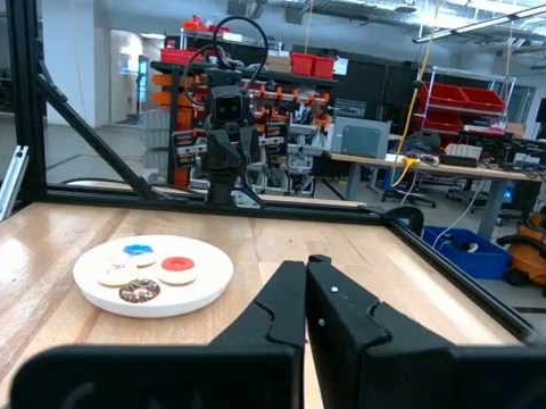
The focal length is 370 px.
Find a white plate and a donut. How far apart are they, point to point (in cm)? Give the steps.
White plate: at (181, 299), depth ≈ 40.7 cm
Donut: at (138, 291), depth ≈ 41.3 cm
Offset across the image ≈ 5.1 cm
Depth offset = 41.3 - 40.7 = 0.6 cm
Distance = √(offset across the image² + depth offset²) = √(5.1² + 0.6²) = 5.1 cm
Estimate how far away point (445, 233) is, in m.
2.647
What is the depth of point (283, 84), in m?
2.195
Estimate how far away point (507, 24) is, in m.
4.497
